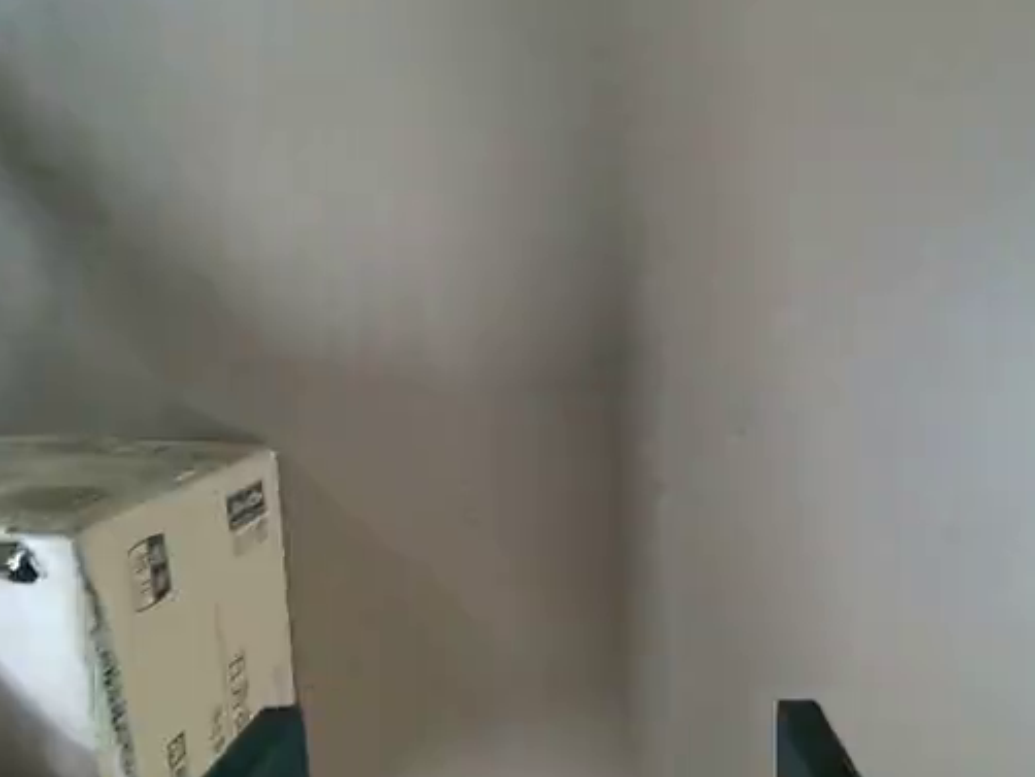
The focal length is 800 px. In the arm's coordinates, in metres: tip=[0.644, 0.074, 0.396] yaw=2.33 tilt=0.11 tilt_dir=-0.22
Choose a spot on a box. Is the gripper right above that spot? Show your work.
Box: pixel (110, 635)
Where the gripper would land: (636, 406)
Gap right in the picture ≈ -0.257 m
Gap up in the picture ≈ -0.090 m
Picture right, in the arm's axes = (cos(yaw), sin(yaw)) = (cos(2.33), sin(2.33)) = (-0.688, 0.725)
Picture up, in the arm's axes = (-sin(yaw), cos(yaw)) = (-0.725, -0.688)
Move = gap right · picture right + gap up · picture up = -0.257 · (-0.688, 0.725) + (-0.090) · (-0.725, -0.688) = (0.242, -0.124) m
Target = tip + move = (0.644, 0.074) + (0.242, -0.124) = (0.886, -0.050) m
Length of the move = √(0.242² + (-0.124)²) = 0.272 m
Lined up (within 0.02 m)? 0.272 ≥ 0.02, so no
